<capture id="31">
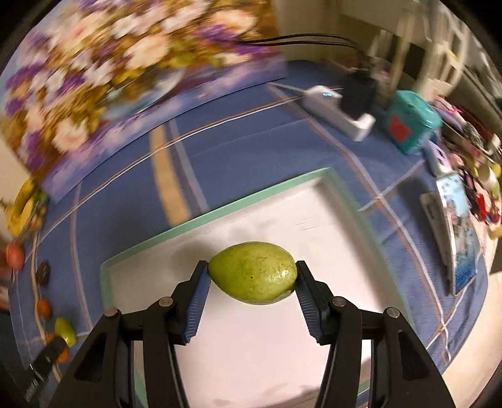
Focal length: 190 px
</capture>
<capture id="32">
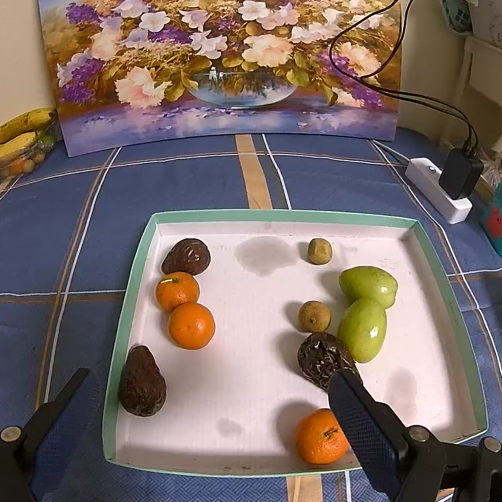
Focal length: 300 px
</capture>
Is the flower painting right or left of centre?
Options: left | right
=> left
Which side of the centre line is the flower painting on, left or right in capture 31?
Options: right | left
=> left
